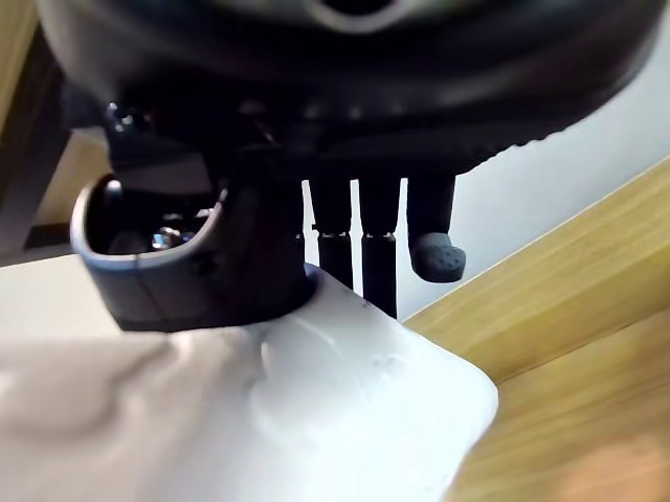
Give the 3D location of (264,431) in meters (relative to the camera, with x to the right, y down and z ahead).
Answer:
(-0.016, 0.037, 0.066)

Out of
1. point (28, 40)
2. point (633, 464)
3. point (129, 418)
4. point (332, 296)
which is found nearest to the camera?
point (129, 418)

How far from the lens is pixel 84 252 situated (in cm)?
6.8

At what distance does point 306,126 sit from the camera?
5.8cm

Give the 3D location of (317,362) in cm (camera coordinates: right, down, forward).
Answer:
(-0.6, 2.6, 7.6)

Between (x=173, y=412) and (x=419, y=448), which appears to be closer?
(x=173, y=412)

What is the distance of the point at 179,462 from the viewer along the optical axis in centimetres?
6.2

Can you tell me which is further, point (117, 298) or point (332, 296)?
point (332, 296)

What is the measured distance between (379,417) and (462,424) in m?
0.030

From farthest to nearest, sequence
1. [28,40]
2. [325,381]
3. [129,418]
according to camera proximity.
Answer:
[28,40] > [325,381] > [129,418]

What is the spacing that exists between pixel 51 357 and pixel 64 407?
13 mm

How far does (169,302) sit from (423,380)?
0.074 metres

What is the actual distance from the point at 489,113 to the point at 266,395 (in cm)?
7.1

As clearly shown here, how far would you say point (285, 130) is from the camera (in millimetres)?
57

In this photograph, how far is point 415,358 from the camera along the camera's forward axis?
97 millimetres

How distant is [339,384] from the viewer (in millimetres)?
82

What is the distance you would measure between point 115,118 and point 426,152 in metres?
0.057

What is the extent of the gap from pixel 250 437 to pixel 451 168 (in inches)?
2.90

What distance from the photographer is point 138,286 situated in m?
0.068

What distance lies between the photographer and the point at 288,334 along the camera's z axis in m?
0.071

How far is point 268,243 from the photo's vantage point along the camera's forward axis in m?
0.080

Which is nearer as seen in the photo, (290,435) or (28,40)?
(290,435)

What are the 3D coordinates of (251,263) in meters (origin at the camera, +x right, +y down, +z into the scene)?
(-0.023, 0.002, 0.079)
